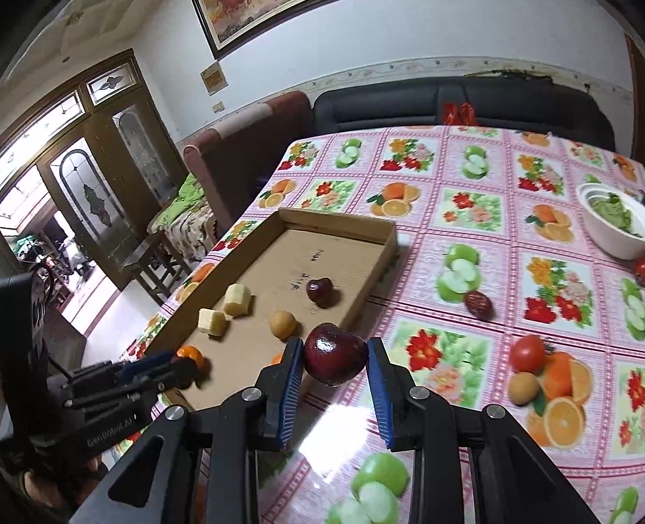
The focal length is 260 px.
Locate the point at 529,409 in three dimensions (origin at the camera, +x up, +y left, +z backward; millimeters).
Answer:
(-115, -165, -132)

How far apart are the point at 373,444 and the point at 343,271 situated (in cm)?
19.7

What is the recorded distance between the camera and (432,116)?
45.20 inches

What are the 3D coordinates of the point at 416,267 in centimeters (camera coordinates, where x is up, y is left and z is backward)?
(-0.5, -10.7, -28.5)

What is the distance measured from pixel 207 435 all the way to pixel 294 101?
1933 mm

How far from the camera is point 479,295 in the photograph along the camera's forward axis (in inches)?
8.29

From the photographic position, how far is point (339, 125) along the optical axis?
147.5 centimetres

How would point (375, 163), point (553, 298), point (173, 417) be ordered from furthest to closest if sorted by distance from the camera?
point (375, 163), point (553, 298), point (173, 417)

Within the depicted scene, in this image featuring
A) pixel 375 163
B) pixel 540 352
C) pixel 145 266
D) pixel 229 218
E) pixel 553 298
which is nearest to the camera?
pixel 540 352

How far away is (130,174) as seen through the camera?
2.276 meters

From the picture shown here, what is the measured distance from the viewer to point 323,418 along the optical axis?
192 mm

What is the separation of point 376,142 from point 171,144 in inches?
126.78

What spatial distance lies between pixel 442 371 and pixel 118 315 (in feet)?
9.379

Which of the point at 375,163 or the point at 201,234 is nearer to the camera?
the point at 375,163

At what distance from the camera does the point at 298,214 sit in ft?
1.268

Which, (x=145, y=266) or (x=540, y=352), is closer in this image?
(x=540, y=352)

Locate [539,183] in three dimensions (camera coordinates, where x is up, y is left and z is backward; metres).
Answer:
(0.136, -0.350, -0.302)

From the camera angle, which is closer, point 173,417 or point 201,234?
point 173,417

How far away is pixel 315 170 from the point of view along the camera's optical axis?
0.515 metres

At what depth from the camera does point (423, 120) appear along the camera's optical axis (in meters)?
1.187

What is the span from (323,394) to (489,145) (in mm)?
477

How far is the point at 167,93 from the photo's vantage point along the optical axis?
2.218m

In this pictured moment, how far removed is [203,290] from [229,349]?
101 millimetres
